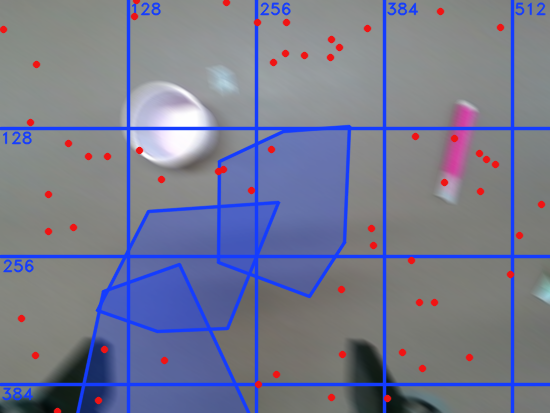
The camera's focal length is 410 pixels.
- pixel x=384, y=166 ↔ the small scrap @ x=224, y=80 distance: 0.24 meters
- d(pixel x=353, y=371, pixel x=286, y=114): 0.43 meters
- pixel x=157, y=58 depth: 0.52 meters
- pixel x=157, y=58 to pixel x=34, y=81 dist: 0.17 meters
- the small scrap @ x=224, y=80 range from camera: 0.53 meters
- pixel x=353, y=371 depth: 0.15 meters
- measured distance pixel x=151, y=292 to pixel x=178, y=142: 0.22 meters
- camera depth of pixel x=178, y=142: 0.54 meters
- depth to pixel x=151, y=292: 0.58 meters
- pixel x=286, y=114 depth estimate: 0.54 meters
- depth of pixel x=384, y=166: 0.56 meters
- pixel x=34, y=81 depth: 0.53 meters
